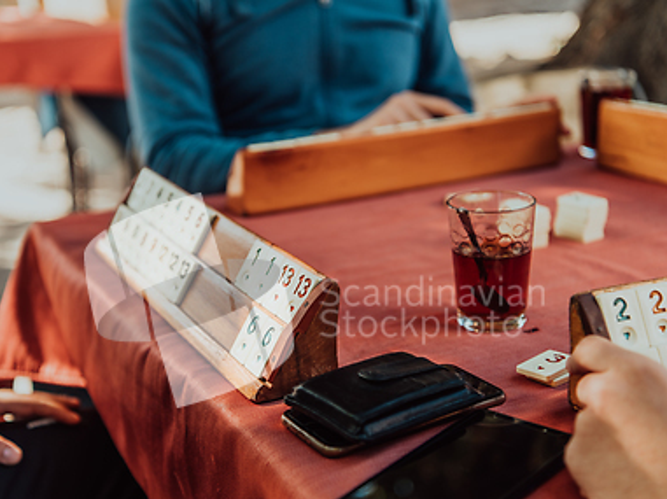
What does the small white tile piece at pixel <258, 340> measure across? Looks like 0.023 meters.
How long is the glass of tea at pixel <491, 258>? 0.093 meters or so.
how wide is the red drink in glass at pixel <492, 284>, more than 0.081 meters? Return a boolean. False
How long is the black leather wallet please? That's around 0.116 meters.
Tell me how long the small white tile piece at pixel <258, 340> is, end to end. It comes to about 0.036 meters.
